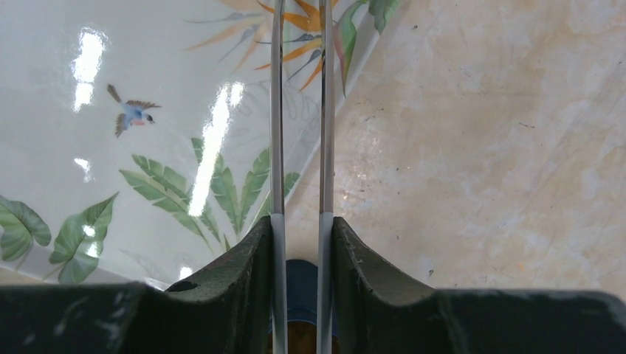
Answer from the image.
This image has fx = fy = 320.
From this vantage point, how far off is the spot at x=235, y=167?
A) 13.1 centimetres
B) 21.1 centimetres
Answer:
B
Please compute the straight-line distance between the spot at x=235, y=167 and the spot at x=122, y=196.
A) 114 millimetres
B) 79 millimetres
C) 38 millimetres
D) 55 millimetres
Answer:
B
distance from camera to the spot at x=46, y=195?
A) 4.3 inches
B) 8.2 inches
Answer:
B
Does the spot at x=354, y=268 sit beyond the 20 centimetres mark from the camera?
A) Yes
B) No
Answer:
B
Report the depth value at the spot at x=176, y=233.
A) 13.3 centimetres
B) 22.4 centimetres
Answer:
B
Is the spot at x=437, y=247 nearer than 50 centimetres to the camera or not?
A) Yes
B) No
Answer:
A
